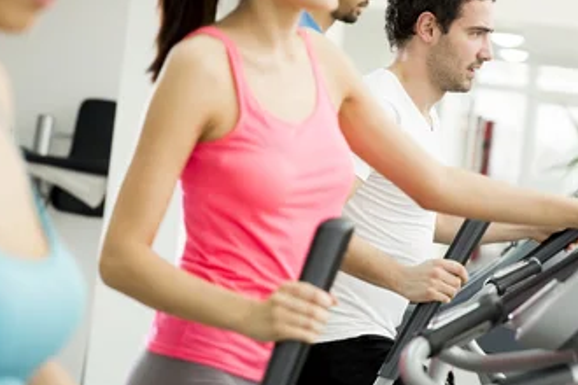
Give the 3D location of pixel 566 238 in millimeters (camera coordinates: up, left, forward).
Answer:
(-65, -392, 2071)

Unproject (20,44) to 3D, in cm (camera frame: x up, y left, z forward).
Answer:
(69, 126, 687)

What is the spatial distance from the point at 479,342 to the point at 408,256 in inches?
14.0

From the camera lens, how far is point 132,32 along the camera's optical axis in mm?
4357

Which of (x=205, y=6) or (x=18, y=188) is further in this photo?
(x=205, y=6)

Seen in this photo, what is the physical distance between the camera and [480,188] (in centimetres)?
193

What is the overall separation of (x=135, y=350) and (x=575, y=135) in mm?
6772

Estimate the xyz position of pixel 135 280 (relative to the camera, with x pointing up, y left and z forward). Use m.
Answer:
(-0.09, 0.16, 1.57)

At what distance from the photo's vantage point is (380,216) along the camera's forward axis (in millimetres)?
2722

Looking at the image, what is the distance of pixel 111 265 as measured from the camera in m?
1.61

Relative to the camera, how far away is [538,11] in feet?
30.7

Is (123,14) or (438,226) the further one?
(123,14)

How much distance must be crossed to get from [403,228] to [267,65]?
975 mm

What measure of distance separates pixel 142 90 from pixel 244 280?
2692 millimetres

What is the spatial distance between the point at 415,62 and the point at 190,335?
1.59m

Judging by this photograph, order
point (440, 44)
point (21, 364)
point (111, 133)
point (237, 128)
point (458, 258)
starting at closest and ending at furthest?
point (21, 364) → point (237, 128) → point (458, 258) → point (440, 44) → point (111, 133)

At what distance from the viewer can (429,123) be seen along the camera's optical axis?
3.10 metres

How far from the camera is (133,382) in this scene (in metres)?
1.74

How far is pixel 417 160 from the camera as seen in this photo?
6.37 feet

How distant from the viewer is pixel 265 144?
1719mm

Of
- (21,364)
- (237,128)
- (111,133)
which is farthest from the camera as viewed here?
(111,133)

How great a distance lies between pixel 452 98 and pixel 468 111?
1.52 ft

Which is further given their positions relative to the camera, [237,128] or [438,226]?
[438,226]
